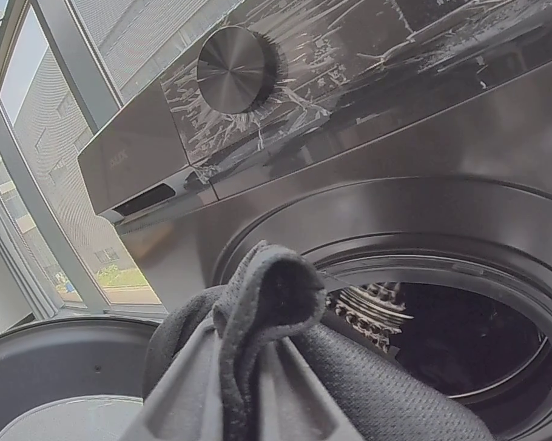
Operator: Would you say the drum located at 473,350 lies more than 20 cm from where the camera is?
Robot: yep
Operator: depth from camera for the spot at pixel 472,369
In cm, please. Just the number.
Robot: 38
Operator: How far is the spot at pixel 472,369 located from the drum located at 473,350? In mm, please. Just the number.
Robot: 26
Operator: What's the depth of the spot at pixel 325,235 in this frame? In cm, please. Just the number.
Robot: 25
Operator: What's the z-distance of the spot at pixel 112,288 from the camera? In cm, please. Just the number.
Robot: 209
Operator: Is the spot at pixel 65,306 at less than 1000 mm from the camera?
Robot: nope
